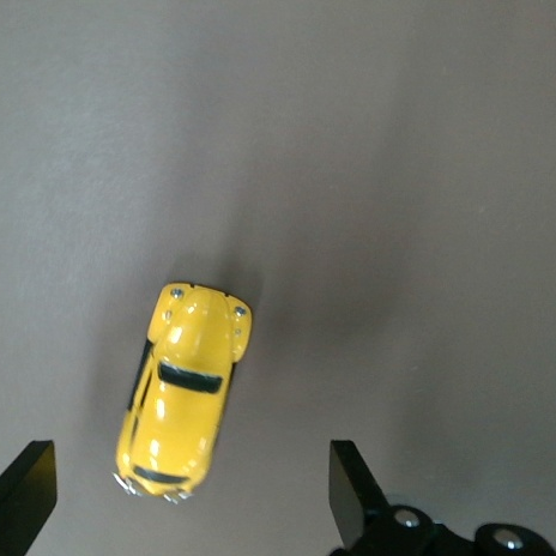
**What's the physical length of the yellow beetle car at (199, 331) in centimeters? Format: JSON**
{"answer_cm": 10.4}

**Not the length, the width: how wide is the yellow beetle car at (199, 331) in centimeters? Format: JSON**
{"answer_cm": 4.3}

